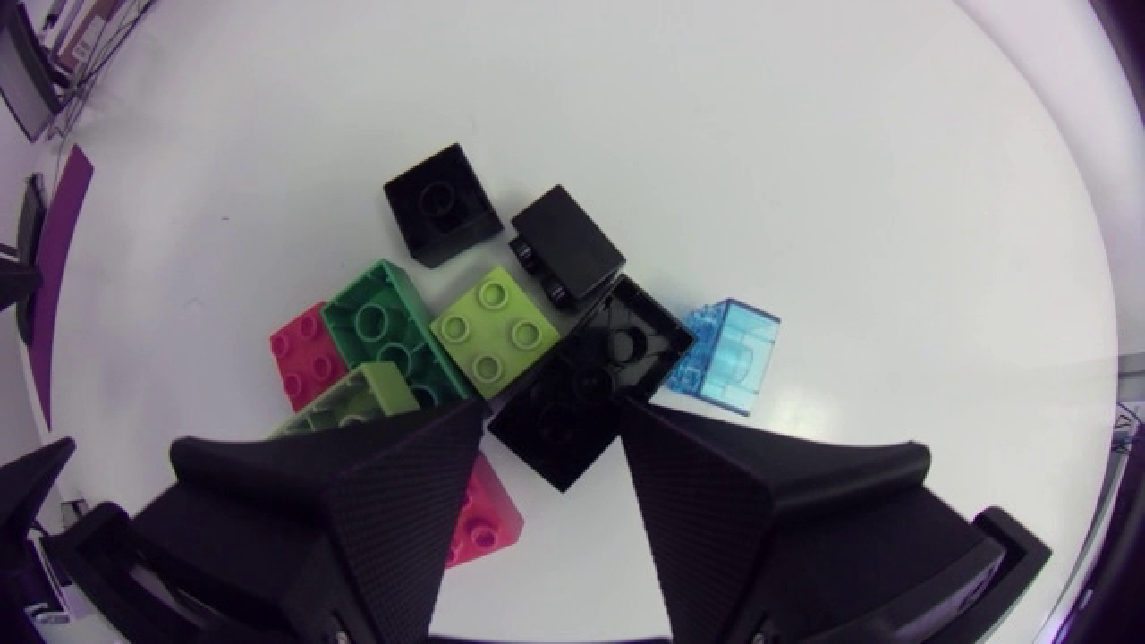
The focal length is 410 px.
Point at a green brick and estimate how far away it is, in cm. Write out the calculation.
Pixel: (494, 331)
Edge pixels: (457, 364), (530, 301)
Apparent size = √((530 - 457)² + (364 - 301)²) = 96 px
True size ≈ 3.0 cm
Depth = focal length × true size / apparent size = 410 × 3.0 / 96 = 12.8 cm
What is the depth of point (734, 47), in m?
0.158
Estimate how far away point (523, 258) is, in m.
0.122
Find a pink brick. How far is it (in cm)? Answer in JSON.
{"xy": [312, 367], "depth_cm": 12.6}
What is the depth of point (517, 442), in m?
0.143
